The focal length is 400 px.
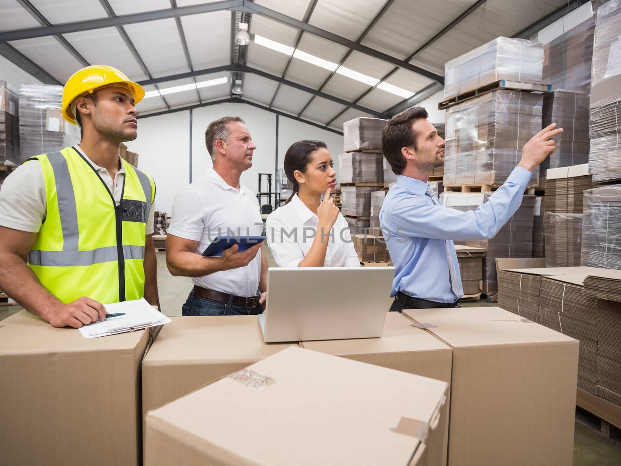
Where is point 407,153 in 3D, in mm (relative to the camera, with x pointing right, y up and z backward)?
(527, 432, -2193)

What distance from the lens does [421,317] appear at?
67.2 inches

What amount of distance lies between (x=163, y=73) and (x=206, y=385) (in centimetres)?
1365

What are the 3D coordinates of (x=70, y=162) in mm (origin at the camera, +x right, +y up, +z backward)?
(-932, 273, -1551)

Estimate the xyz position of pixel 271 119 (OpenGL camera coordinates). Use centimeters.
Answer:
(-179, 524, -1853)

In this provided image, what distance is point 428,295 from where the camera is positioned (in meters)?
2.06

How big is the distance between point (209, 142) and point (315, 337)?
1.47 meters

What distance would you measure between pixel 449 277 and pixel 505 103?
152 inches

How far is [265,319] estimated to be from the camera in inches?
50.3

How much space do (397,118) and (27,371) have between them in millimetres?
1995

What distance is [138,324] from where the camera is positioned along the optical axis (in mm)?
1280

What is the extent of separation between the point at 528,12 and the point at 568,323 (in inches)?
254

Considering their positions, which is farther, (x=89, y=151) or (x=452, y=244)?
(x=452, y=244)

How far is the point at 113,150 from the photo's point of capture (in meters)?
1.71

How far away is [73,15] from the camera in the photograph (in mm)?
7885

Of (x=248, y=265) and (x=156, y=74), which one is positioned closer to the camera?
(x=248, y=265)

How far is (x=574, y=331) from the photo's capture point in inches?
105

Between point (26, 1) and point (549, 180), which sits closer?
point (549, 180)

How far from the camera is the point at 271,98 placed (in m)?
17.1

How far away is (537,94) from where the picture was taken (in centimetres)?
521

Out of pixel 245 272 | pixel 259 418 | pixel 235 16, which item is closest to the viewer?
pixel 259 418

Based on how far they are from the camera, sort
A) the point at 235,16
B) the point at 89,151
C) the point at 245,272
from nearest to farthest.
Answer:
the point at 89,151, the point at 245,272, the point at 235,16

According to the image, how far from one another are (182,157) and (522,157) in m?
17.8
